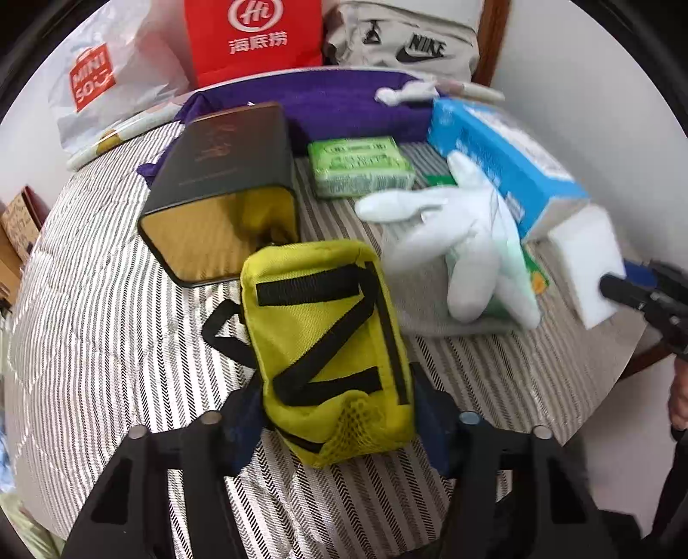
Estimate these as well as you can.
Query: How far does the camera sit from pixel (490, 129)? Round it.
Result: 17cm
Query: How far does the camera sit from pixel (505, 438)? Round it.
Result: 7cm
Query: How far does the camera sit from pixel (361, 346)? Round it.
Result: 11cm
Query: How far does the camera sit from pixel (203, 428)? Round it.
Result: 7cm
